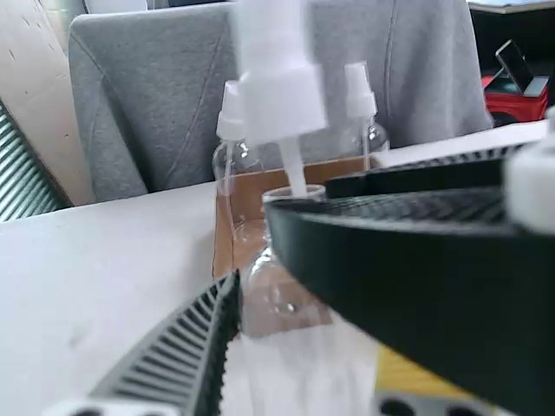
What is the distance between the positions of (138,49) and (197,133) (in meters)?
0.113

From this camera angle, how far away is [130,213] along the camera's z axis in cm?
48.6

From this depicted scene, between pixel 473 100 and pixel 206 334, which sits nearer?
pixel 206 334

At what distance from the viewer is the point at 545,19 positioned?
1.230 m

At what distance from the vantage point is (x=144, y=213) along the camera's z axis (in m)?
0.479

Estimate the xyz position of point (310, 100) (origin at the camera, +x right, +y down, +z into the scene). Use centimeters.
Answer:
(0.8, -2.7, 9.7)

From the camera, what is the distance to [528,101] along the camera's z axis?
1026 millimetres

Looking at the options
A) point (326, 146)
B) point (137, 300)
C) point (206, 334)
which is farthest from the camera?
point (326, 146)

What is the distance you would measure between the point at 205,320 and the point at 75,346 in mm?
281

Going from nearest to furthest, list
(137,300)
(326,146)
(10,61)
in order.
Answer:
(137,300) < (326,146) < (10,61)

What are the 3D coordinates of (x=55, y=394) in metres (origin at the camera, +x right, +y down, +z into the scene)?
(-0.165, 0.137, 0.288)

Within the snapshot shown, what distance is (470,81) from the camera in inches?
21.14

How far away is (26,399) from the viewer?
0.289 metres

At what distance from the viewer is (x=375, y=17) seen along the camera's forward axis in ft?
1.550

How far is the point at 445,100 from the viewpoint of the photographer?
53.7 centimetres

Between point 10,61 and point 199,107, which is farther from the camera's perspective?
point 10,61

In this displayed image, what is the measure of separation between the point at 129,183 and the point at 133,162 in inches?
1.11

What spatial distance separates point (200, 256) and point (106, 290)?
93mm

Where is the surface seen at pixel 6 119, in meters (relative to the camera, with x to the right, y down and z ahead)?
(-0.709, -0.233, 1.019)

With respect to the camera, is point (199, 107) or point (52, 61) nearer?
point (199, 107)

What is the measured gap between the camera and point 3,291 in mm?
406

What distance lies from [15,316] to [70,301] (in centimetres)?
5.3

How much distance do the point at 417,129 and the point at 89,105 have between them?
0.435 metres
